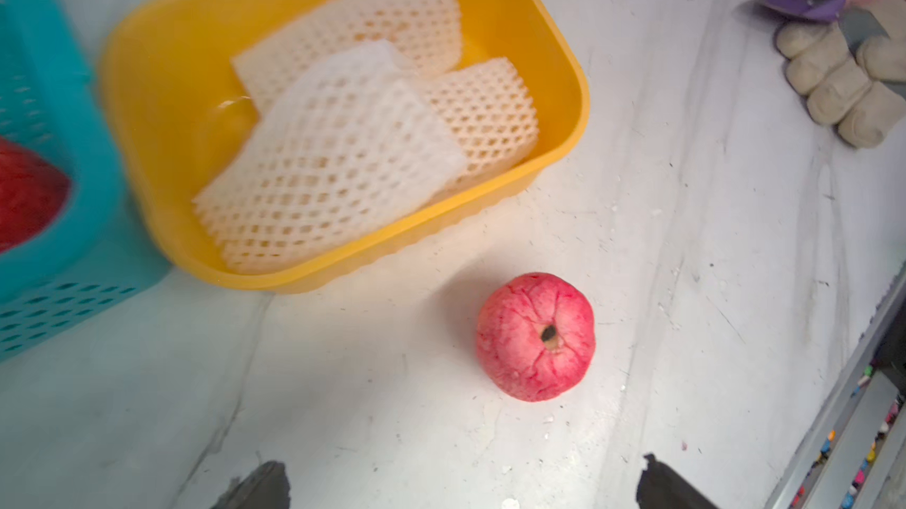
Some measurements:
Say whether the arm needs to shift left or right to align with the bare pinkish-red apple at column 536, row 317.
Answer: right
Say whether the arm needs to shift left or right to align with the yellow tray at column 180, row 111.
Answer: left
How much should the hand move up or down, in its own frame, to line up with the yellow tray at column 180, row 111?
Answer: up 7.7 centimeters
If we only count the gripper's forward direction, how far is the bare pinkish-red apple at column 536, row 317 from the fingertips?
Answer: ~9.3 centimeters
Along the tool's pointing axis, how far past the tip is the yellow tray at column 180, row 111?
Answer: ~17.5 centimeters
